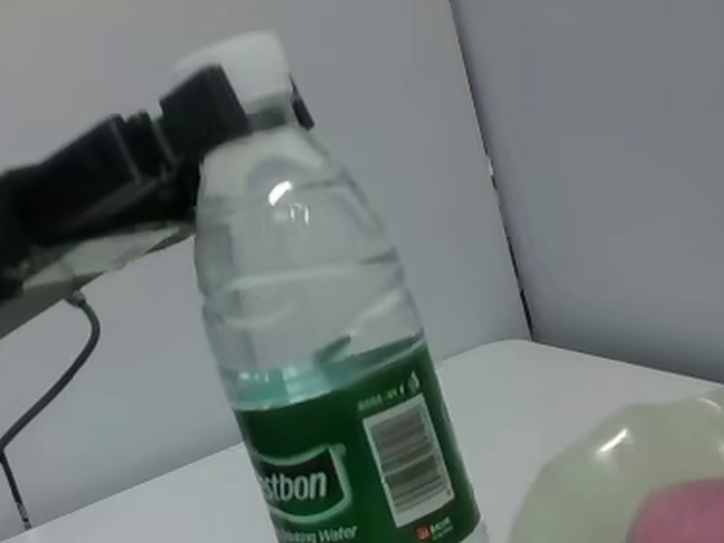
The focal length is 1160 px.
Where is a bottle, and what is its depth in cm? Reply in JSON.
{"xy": [310, 318], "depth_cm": 32.4}
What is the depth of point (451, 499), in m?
0.336
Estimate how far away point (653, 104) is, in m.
0.681
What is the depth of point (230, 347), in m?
0.335
